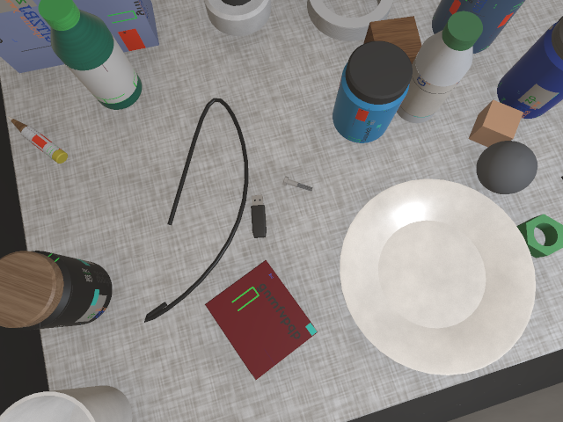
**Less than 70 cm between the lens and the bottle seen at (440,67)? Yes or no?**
yes

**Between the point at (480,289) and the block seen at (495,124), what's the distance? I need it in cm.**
17.7 cm

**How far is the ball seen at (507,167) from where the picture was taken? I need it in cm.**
39.7 cm

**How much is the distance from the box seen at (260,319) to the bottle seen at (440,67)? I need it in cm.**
29.2 cm

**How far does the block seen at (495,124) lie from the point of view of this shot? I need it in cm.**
42.8 cm

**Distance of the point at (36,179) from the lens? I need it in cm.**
45.4 cm

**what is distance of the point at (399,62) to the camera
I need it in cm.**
36.8 cm

